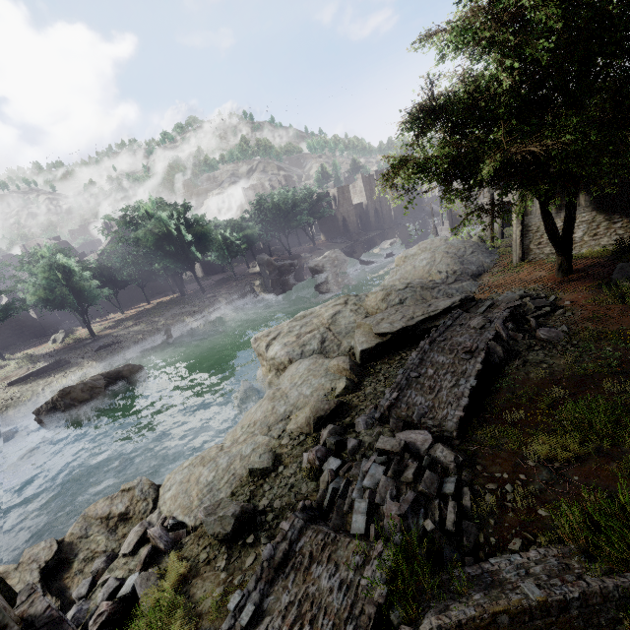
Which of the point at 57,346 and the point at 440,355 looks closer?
the point at 440,355

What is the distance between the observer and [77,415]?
60.2 feet

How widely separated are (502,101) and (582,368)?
9275 mm

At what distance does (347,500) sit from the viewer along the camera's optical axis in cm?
581

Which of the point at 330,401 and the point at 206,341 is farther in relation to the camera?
the point at 206,341

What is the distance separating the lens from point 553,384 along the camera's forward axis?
7527 mm

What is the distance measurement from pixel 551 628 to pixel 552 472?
2515 mm

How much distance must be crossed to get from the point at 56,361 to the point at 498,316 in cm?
3113

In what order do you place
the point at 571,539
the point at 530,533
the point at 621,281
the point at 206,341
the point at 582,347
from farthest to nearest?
the point at 206,341 → the point at 621,281 → the point at 582,347 → the point at 530,533 → the point at 571,539

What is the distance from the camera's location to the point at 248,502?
7.31 m

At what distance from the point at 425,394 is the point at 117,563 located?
841 cm

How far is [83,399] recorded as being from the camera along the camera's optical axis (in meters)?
18.5

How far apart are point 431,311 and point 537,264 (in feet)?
30.7

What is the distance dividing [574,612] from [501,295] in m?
12.2

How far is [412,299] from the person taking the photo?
51.0ft

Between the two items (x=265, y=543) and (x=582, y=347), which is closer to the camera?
(x=265, y=543)

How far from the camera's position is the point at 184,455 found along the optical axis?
14.2 m

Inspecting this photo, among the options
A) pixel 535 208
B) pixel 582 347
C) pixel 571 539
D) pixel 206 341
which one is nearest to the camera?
pixel 571 539

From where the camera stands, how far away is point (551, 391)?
733 centimetres

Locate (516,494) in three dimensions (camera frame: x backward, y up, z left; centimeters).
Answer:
(-527, -301, -337)

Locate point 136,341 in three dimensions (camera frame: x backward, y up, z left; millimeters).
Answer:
(-29281, -2425, 16608)

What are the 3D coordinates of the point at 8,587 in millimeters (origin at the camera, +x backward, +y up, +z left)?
(-2756, -2381, 2683)

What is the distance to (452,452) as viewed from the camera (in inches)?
251
